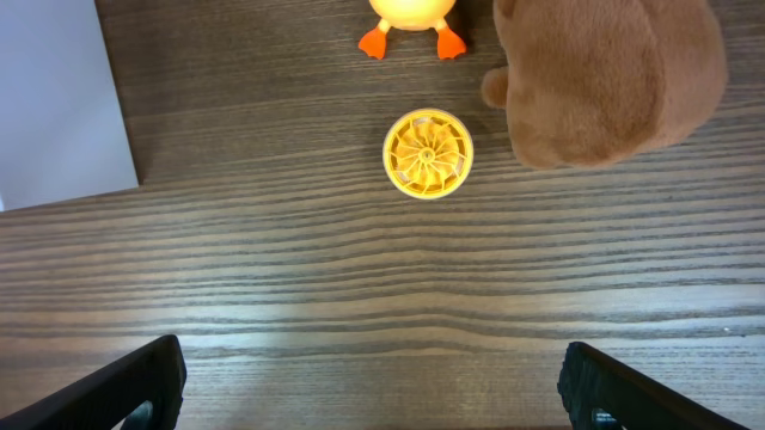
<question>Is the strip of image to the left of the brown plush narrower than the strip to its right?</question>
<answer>no</answer>
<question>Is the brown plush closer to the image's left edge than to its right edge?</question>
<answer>no</answer>
